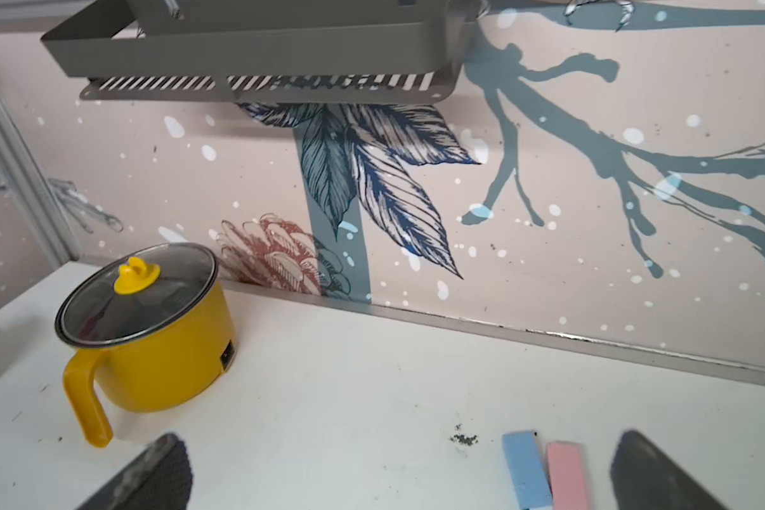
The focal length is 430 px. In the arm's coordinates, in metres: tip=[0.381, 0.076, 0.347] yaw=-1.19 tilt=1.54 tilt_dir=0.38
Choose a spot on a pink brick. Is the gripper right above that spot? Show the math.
Pink brick: pixel (569, 484)
Going straight down, the gripper lands: below the picture
Offset right in the picture ≈ 0.131 m
Offset up in the picture ≈ 0.176 m
Picture right, in the arm's axes = (cos(yaw), sin(yaw)) = (cos(-1.19), sin(-1.19)) = (0.372, -0.928)
Picture up, in the arm's axes = (-sin(yaw), cos(yaw)) = (0.928, 0.372)
Move = offset right × picture right + offset up × picture up = 0.131 × (0.372, -0.928) + 0.176 × (0.928, 0.372) = (0.212, -0.056) m
Target = tip + move = (0.381, 0.076) + (0.212, -0.056) = (0.593, 0.020) m
Length of the move = √(0.212² + (-0.056)²) = 0.219 m
Lined up (within 0.02 m)? 0.219 ≥ 0.02, so no
